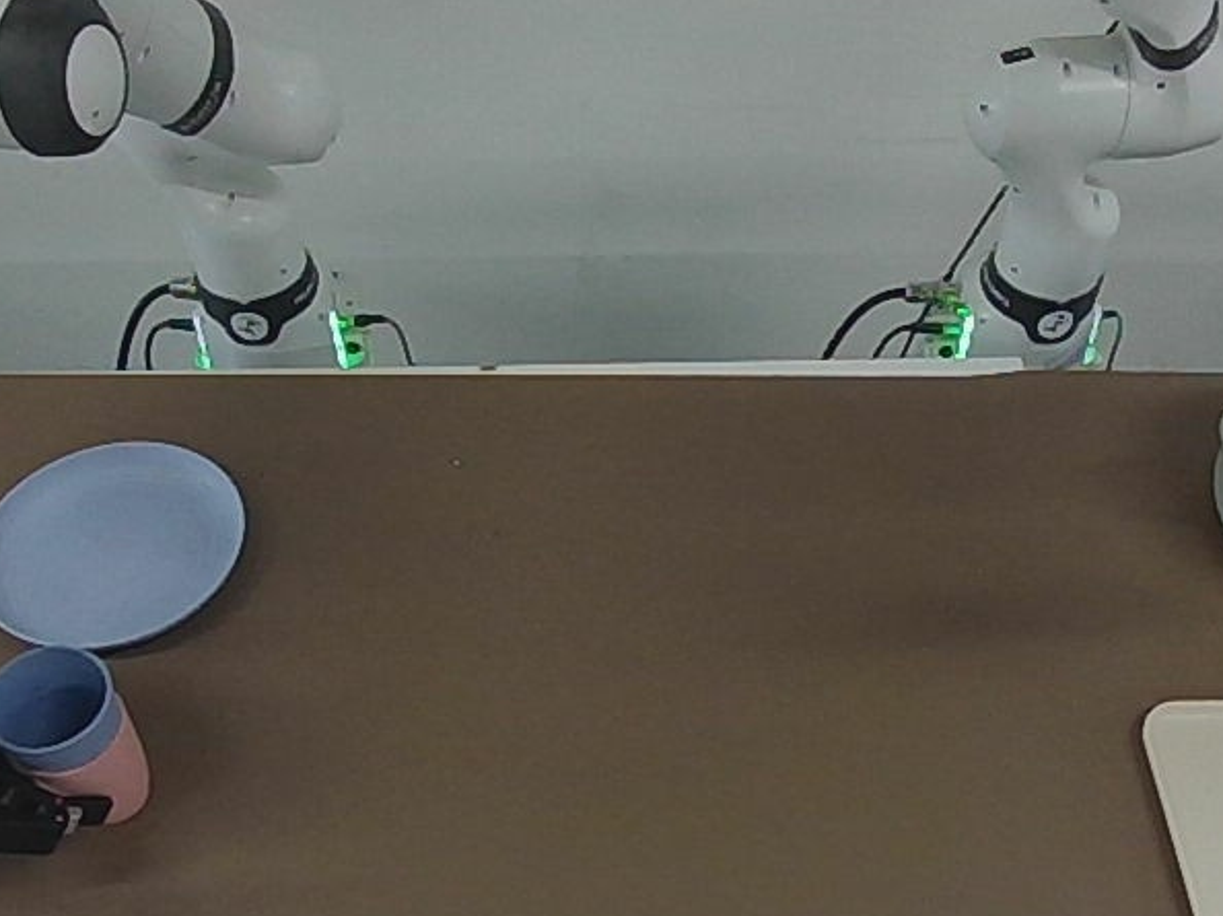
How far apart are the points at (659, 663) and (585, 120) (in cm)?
96.7
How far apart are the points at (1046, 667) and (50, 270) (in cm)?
155.8
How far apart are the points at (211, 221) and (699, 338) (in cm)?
98.5
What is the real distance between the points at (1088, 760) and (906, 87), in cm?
107.1
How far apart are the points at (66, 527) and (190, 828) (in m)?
0.33
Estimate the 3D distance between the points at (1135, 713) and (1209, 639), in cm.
11.1
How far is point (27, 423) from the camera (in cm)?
119.9
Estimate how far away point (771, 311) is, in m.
2.00
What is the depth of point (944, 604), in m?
1.09
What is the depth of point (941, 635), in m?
1.07
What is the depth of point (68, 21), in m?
0.78
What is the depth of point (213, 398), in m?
1.22
